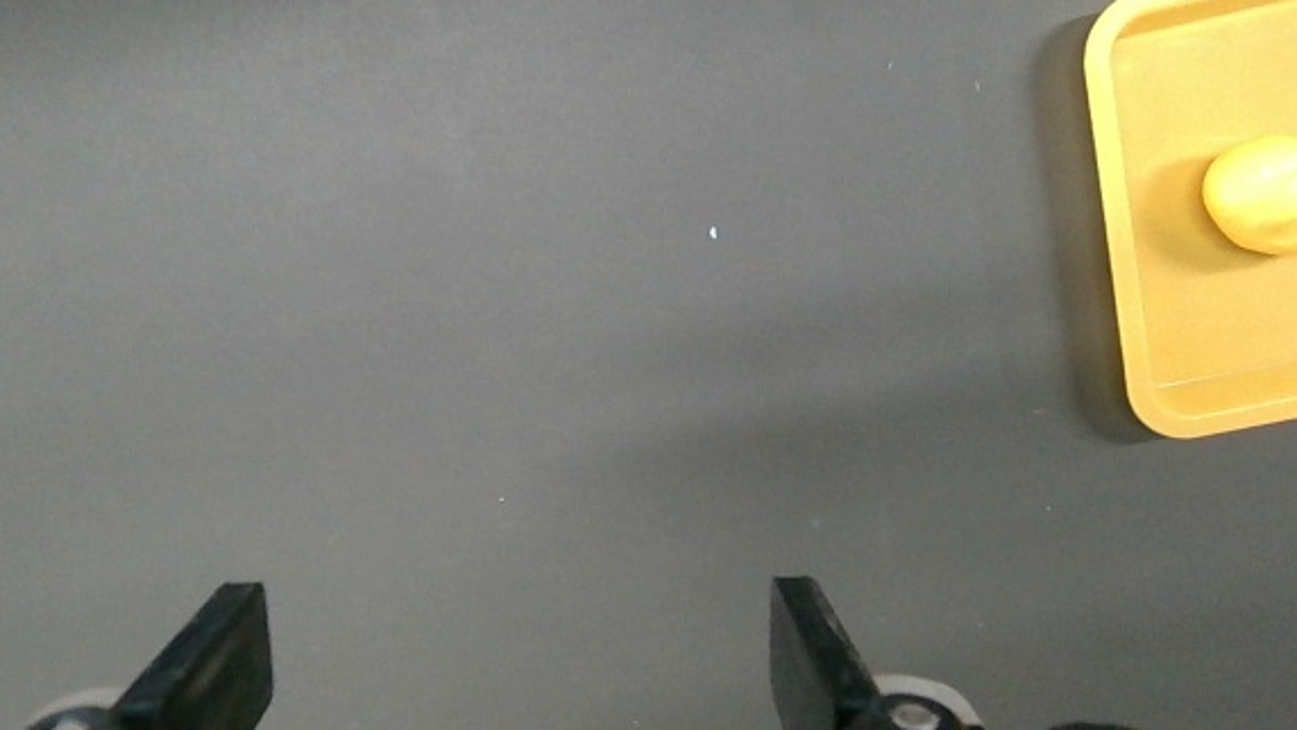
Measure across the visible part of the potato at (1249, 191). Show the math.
Real size ≈ 6.0 cm
Endpoints: (1249, 143), (1249, 250)
Apparent size = 250 - 143 = 107 px
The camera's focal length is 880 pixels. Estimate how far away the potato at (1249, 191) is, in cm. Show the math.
Depth = focal length · real size / apparent size = 880 · 6.0 / 107 = 49.3 cm
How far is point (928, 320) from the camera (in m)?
0.54
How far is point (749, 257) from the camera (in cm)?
54.3
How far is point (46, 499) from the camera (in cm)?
58.7
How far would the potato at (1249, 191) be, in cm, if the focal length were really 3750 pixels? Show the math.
Depth = focal length · real size / apparent size = 3750 · 6.0 / 107 = 210.3 cm
